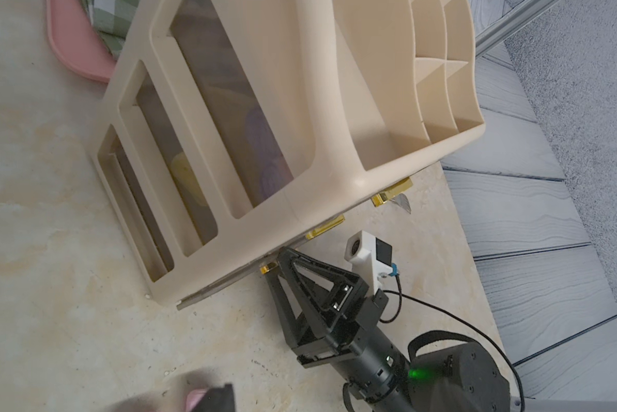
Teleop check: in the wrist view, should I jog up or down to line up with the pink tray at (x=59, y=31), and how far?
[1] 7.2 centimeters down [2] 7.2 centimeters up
[2]
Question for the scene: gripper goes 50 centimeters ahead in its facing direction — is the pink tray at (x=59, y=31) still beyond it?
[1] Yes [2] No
[2]
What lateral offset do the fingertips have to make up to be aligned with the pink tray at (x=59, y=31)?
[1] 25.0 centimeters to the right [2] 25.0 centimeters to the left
[2]
